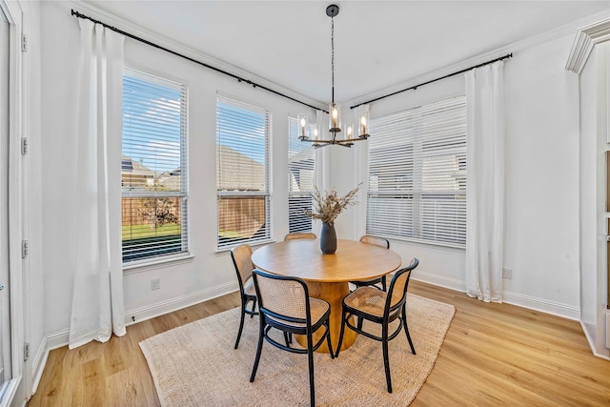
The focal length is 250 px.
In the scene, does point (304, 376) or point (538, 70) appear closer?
point (304, 376)

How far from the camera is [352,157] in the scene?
443 cm

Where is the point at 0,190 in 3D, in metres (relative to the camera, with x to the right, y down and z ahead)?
(-1.74, -0.08, 1.44)

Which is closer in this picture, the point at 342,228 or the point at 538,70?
the point at 538,70

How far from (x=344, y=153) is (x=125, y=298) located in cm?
373

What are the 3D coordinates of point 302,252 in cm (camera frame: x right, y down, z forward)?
(-2, 45, 233)

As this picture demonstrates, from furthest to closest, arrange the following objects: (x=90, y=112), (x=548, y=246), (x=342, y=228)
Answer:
1. (x=342, y=228)
2. (x=548, y=246)
3. (x=90, y=112)

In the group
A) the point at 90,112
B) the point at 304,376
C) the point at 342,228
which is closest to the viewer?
the point at 304,376

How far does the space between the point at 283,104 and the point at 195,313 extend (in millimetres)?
3103

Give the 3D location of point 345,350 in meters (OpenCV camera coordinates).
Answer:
(0.33, 1.20, 2.06)

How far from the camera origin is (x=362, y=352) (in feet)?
6.64

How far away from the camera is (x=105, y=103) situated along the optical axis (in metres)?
2.26

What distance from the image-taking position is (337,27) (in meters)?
2.49

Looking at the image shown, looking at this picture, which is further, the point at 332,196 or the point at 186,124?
the point at 186,124

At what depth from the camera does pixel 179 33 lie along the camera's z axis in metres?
2.63

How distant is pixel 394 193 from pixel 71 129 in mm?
3900

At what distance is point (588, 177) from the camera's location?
232 cm

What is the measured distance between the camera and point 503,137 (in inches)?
114

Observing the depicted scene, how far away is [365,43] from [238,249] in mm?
2551

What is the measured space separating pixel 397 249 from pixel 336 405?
2773 mm

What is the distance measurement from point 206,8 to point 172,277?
8.86 feet

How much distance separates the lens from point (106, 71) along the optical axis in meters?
2.27

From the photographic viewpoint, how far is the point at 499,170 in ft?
9.46
